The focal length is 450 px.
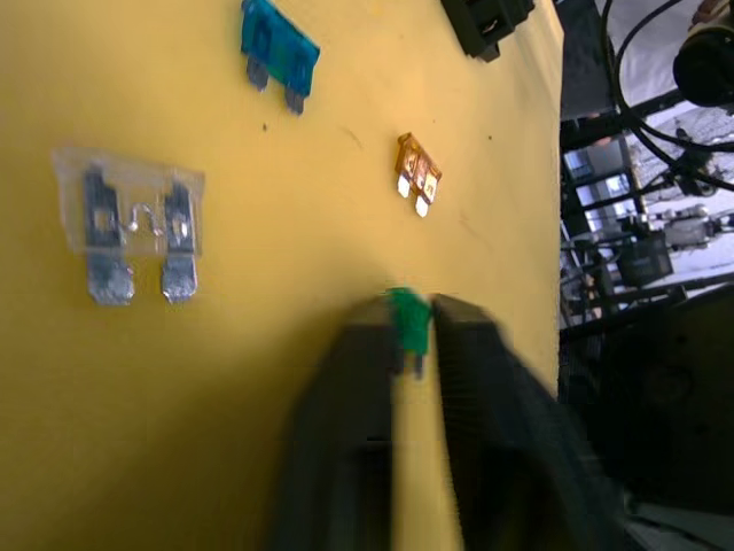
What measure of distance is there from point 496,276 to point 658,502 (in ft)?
0.607

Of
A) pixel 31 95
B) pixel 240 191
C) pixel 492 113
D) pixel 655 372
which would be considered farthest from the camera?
pixel 655 372

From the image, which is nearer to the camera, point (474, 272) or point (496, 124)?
point (474, 272)

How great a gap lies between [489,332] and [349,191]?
0.045 meters

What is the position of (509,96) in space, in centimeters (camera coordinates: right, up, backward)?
(8.2, 9.9, -26.0)

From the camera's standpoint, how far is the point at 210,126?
77 mm

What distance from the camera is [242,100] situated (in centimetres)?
8.5

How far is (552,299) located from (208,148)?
194 millimetres

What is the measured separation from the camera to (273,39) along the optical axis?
0.093 metres

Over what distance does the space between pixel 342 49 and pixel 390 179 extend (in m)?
0.036

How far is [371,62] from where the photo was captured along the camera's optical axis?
0.129 metres

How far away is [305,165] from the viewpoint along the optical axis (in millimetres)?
94

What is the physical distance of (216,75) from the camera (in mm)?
81

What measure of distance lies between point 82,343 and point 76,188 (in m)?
0.019

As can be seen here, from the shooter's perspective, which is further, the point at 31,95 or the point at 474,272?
the point at 474,272

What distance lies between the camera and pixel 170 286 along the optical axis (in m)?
0.064

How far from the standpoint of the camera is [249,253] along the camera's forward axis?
76 mm

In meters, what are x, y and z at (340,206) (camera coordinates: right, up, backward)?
(-0.006, 0.014, -0.100)

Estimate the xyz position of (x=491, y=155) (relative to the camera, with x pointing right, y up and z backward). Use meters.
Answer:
(0.055, 0.050, -0.201)

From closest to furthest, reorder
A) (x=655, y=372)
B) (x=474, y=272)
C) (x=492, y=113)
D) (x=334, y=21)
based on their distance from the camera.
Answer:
(x=334, y=21)
(x=474, y=272)
(x=492, y=113)
(x=655, y=372)

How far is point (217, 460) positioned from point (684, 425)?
11.20 inches

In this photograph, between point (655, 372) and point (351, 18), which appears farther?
point (655, 372)

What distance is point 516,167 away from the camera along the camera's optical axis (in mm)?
233
